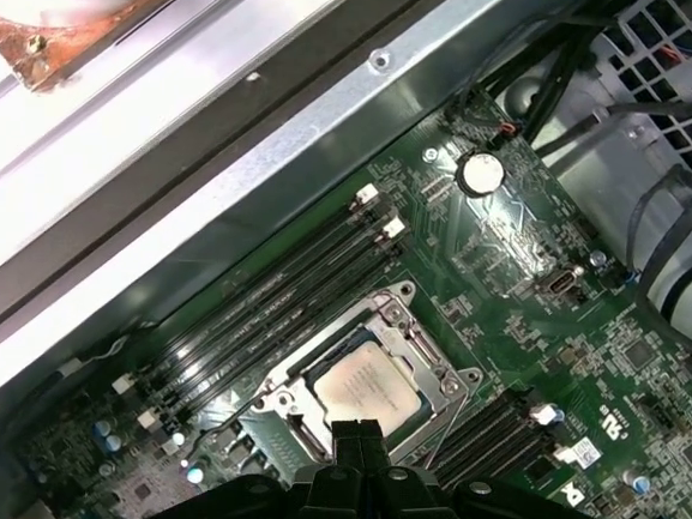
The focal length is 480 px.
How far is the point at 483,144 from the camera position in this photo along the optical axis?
24.5 centimetres

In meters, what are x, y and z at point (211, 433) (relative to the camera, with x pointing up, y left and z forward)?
(-0.088, 0.068, 0.238)

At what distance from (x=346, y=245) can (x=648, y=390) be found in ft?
0.564

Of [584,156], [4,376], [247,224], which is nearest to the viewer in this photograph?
[4,376]

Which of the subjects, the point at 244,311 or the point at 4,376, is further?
the point at 244,311

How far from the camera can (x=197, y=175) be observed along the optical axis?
0.091 m

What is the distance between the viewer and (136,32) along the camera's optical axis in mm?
261

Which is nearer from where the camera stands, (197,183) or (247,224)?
(197,183)

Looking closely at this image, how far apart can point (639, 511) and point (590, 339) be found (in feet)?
0.297

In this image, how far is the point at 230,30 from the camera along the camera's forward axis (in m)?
0.264

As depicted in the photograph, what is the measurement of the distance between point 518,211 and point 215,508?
0.202m

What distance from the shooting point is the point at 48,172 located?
0.258 metres

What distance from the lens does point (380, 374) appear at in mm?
234

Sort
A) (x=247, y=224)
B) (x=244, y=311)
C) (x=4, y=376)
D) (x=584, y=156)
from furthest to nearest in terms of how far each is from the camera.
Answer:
1. (x=584, y=156)
2. (x=244, y=311)
3. (x=247, y=224)
4. (x=4, y=376)

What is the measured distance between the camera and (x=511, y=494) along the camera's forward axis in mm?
105

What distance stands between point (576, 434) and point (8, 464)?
265 mm

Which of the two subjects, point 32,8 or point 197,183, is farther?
point 32,8

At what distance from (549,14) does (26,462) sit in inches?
13.25

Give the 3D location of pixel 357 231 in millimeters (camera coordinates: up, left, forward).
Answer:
(14, -6, 237)

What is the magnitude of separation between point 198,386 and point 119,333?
0.157 ft

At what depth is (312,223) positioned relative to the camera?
239 millimetres

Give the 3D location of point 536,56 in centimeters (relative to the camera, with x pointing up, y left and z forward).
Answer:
(11.1, -10.4, 26.1)

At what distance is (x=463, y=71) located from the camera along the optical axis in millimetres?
213
